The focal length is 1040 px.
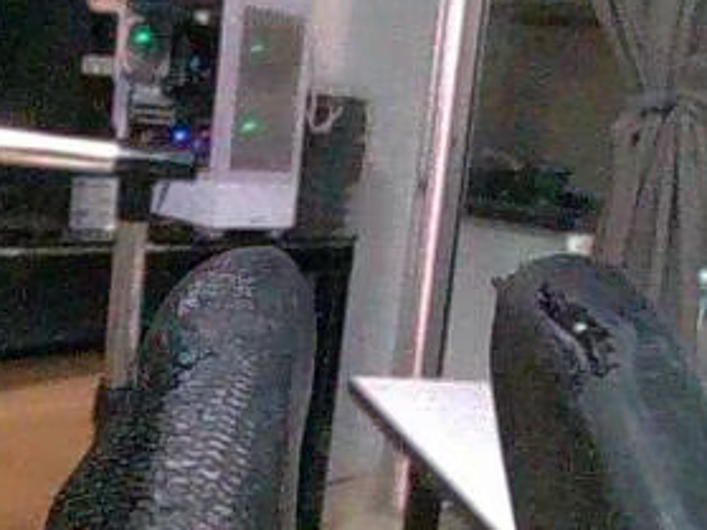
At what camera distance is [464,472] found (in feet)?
2.524

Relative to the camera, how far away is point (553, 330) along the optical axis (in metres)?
0.083

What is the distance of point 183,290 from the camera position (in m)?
0.085

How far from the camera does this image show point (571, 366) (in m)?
0.078

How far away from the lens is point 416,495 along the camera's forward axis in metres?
0.925

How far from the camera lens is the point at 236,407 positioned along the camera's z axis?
6.9 cm

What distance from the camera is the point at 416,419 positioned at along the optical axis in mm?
870

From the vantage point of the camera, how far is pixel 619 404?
0.072 meters

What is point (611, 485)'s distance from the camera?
6.7cm
